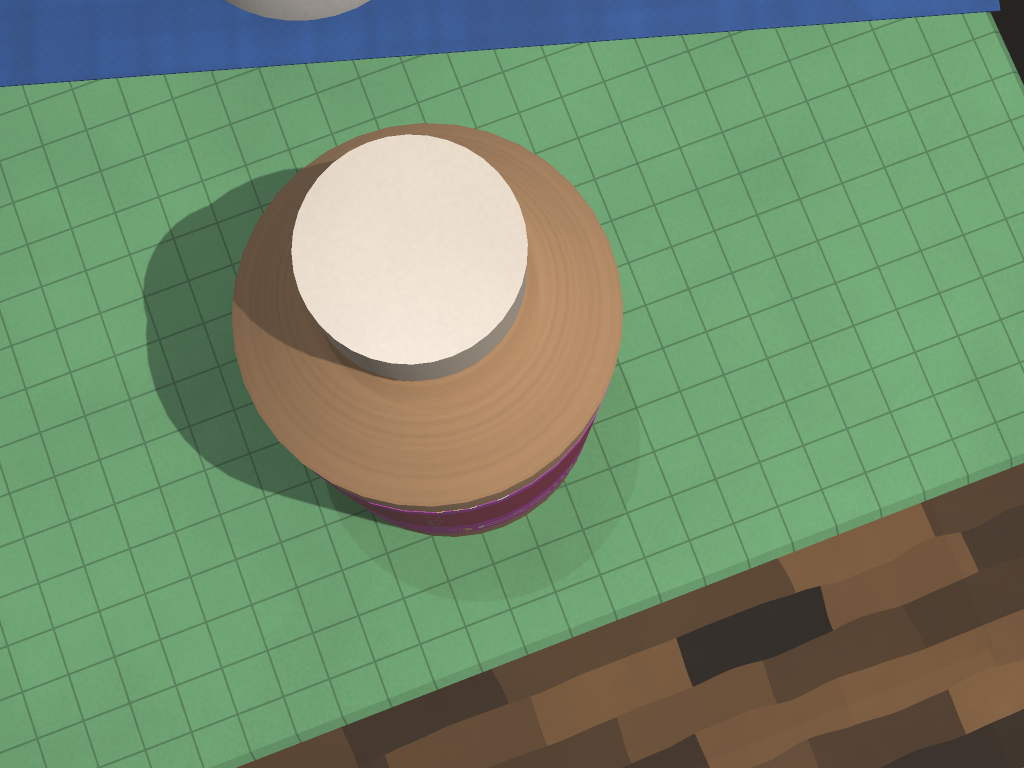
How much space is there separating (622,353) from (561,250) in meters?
0.10

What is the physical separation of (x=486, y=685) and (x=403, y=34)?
0.71m

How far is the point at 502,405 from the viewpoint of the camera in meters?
0.20

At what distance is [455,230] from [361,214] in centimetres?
1.2

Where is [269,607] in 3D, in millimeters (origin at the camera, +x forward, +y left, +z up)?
(301, 50, -47)

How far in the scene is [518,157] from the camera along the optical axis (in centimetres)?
22.0

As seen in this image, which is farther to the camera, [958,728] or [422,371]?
[958,728]

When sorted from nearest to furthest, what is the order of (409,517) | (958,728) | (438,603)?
(409,517) → (438,603) → (958,728)

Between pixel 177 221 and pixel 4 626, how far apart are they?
9.3 centimetres

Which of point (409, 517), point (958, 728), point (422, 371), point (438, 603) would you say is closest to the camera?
point (422, 371)

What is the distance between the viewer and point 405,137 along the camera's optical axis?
18.6 cm

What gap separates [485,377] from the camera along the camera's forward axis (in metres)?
0.20

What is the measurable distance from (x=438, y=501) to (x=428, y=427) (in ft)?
0.06

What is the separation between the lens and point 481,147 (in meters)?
0.22

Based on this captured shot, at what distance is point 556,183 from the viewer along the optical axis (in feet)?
0.72

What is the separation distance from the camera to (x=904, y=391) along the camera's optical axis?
308 mm

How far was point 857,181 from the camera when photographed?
0.32 metres

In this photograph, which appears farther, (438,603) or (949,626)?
(949,626)

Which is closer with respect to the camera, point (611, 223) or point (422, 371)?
point (422, 371)

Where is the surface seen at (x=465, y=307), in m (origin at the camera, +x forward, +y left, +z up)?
(0.182, 0.006, 0.010)

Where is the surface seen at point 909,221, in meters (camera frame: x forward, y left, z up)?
(0.314, -0.086, 0.035)

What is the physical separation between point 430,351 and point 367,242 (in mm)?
16

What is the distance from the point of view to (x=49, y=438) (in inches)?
12.06
